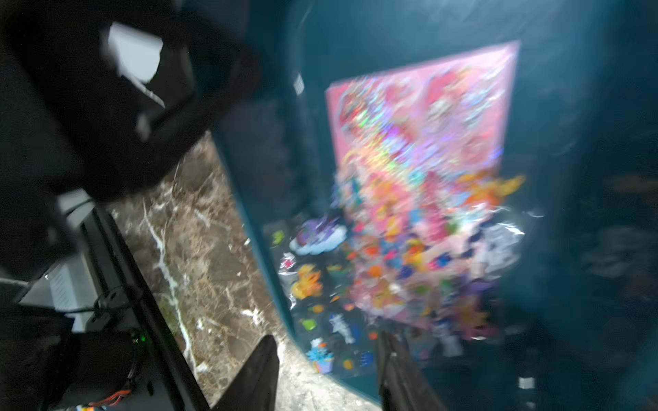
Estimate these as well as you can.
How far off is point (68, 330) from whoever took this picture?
213 millimeters
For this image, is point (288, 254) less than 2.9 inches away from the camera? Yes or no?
No
